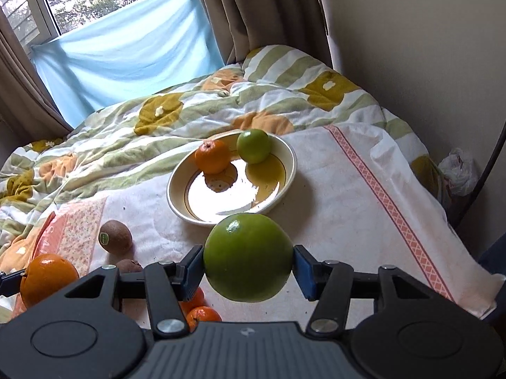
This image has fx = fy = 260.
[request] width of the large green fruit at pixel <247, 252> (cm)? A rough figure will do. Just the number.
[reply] 4
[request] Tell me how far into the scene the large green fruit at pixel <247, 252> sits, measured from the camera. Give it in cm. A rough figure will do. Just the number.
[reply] 12
